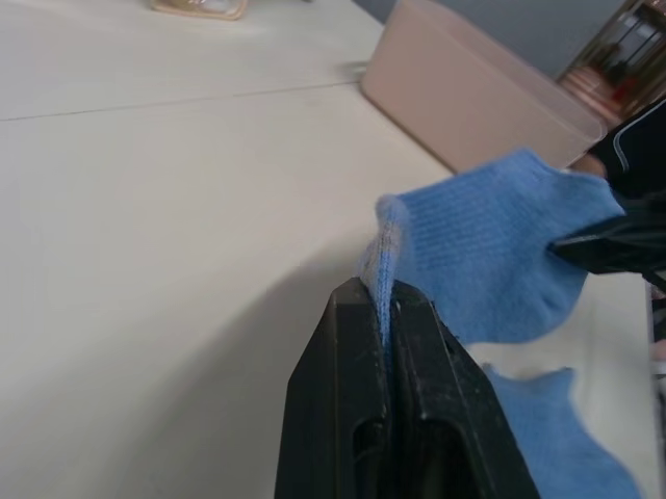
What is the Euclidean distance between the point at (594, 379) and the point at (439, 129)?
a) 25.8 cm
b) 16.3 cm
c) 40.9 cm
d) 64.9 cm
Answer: a)
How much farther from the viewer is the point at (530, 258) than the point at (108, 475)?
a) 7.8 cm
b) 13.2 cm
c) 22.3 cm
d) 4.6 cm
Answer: d)
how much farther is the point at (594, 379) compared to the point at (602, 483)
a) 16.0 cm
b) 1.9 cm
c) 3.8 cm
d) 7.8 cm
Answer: d)
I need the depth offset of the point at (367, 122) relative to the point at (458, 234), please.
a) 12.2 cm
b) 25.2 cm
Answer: b)
